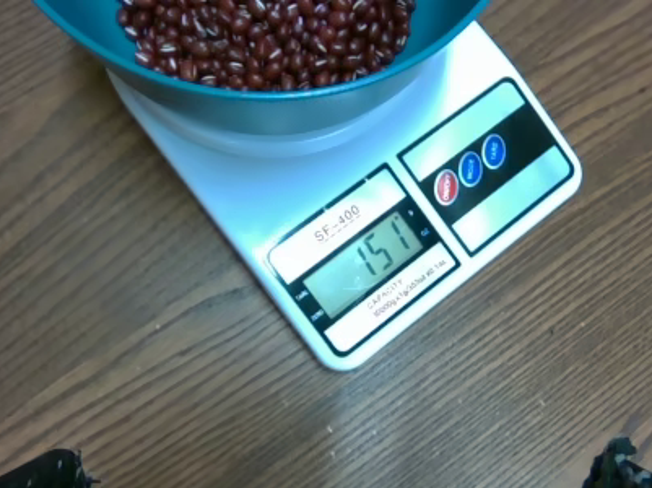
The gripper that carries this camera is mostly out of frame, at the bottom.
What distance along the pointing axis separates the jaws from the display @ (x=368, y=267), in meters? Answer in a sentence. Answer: To be level with the display @ (x=368, y=267), the gripper must still advance 0.137 meters.
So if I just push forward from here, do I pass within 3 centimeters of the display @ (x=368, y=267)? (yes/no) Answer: yes
